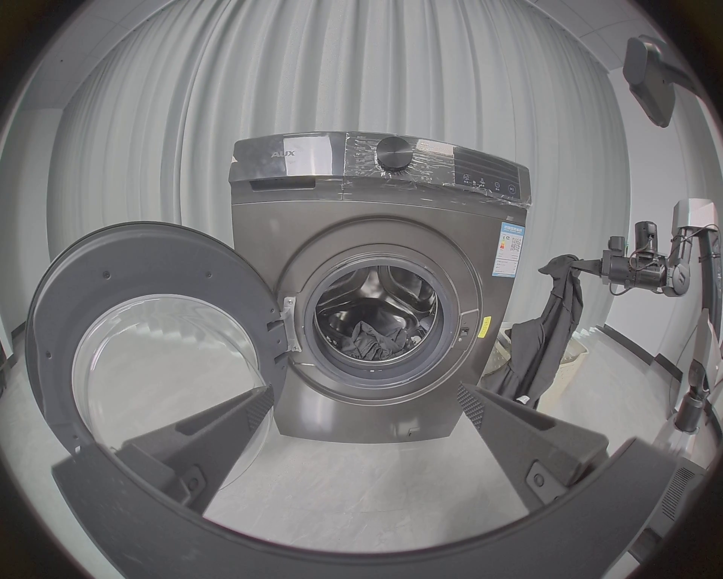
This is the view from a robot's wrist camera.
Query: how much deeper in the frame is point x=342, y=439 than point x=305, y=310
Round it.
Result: 16 cm
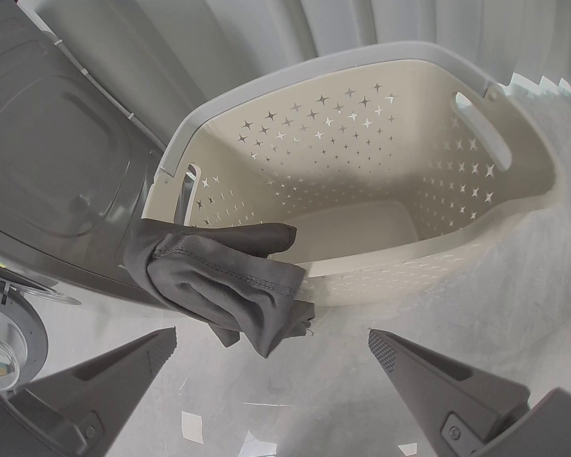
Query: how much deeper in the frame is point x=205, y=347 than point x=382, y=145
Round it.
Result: 14 cm
